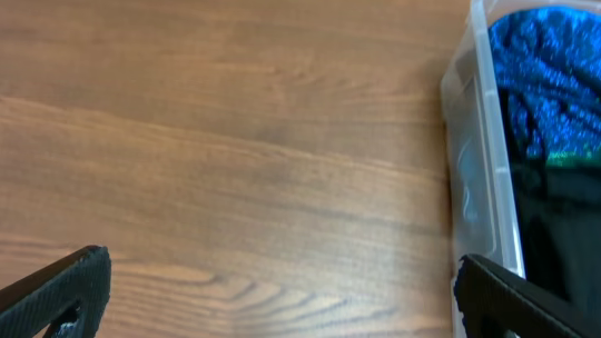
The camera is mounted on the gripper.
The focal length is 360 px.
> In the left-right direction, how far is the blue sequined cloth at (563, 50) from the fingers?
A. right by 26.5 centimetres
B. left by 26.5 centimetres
A. right by 26.5 centimetres
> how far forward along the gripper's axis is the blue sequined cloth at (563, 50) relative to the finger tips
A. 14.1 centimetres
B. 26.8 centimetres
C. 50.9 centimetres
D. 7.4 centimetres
B. 26.8 centimetres
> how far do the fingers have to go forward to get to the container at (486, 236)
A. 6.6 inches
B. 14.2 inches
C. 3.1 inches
A. 6.6 inches
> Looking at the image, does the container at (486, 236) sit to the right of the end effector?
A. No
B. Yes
B. Yes
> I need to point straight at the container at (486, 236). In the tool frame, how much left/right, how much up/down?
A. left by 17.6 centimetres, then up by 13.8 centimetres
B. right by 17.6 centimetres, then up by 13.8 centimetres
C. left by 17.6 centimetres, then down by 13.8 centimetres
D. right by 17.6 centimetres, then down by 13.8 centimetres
D. right by 17.6 centimetres, then down by 13.8 centimetres
